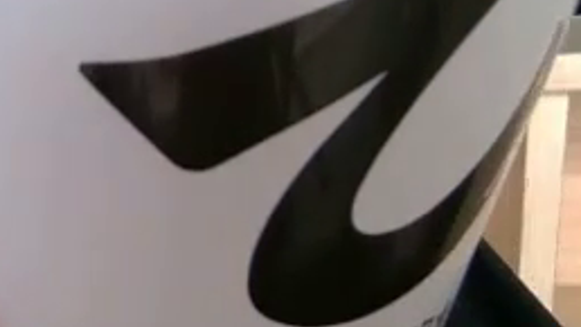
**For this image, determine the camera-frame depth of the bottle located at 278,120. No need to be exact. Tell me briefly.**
Approximately 0.06 m.

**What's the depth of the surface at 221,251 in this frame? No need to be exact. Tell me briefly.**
Looks like 0.06 m.

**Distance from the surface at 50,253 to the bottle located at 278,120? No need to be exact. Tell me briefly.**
About 0.02 m.

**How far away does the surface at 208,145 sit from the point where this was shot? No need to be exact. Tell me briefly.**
Depth: 0.06 m.

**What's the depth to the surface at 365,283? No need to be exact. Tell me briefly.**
0.07 m, roughly.

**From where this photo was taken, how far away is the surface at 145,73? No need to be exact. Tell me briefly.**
About 0.05 m.

